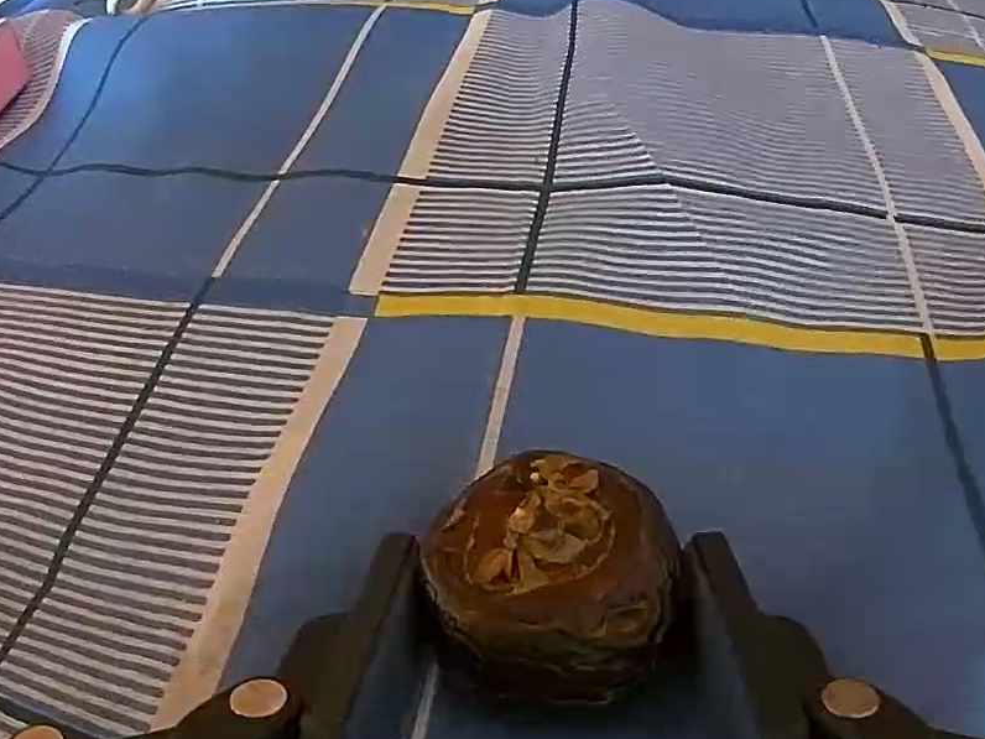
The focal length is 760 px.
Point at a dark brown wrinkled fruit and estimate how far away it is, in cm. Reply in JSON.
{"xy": [552, 594], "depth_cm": 10.1}
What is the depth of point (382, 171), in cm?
20.5
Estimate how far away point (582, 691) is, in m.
0.102
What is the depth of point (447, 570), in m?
0.105
